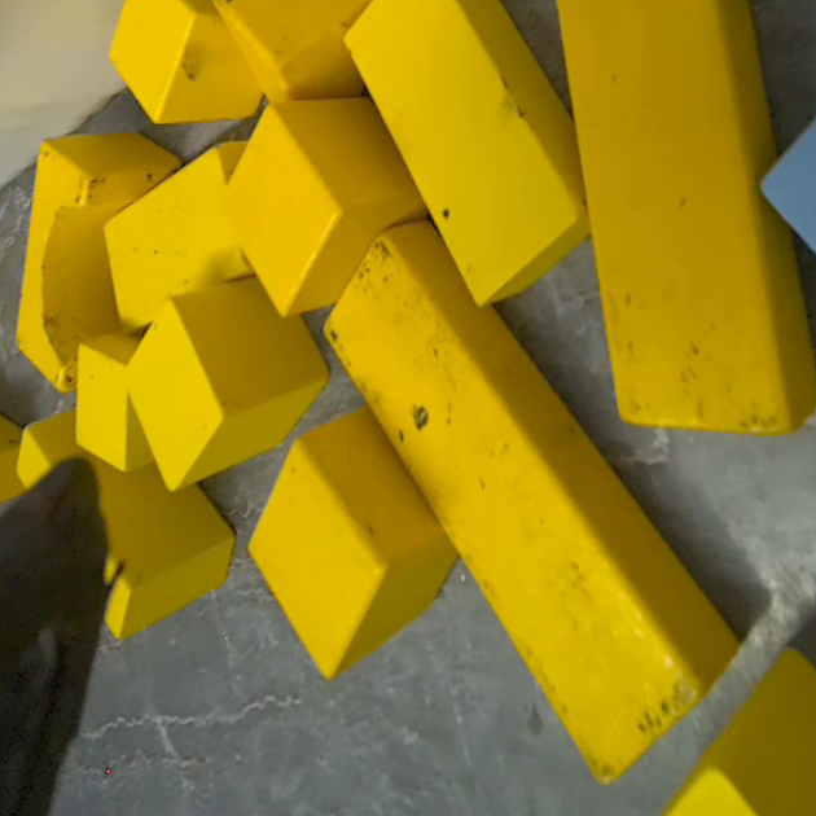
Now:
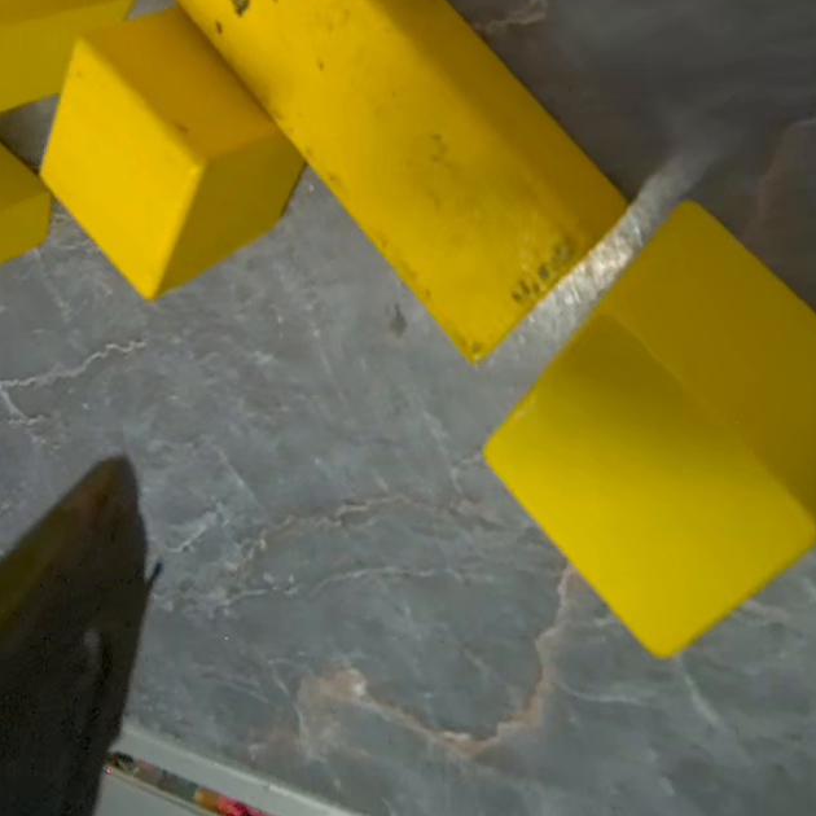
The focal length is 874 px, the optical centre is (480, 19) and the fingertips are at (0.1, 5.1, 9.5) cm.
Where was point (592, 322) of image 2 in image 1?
[708, 760]
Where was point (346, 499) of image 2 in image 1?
out of view
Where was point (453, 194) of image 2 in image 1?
[588, 620]
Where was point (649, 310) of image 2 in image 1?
[758, 757]
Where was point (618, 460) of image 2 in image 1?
out of view
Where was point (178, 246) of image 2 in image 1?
[356, 635]
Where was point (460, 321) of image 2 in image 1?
[592, 741]
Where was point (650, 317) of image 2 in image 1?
[757, 768]
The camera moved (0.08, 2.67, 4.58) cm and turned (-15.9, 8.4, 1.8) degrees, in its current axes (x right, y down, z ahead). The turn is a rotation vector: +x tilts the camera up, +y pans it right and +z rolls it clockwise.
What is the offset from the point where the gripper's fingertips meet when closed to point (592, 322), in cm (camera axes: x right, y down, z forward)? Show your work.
Match in image 1: (708, 760)
Lens distortion: small, but non-square pixels can throw off triangulation
Depth ~ 10.1 cm
Right of the camera ~ 1.3 cm
Down from the camera ~ 3.3 cm
From the fingertips = (right, down, depth) - fingertips = (1.3, 3.3, 10.1) - (0.1, 5.1, 9.5) = (1.2, -1.8, 0.6) cm
Would closing now pinch that exact spot? maybe
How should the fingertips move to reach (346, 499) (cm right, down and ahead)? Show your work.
Match in image 1: out of view, so can't triangulate
Depth ~ 16.8 cm
Right of the camera ~ -2.6 cm
Down from the camera ~ 8.6 cm
From the fingertips = (right, down, depth) - fingertips = (-2.6, 8.6, 16.8) - (0.1, 5.1, 9.5) = (-2.7, 3.5, 7.3) cm
Would closing now pinch that exact spot? no
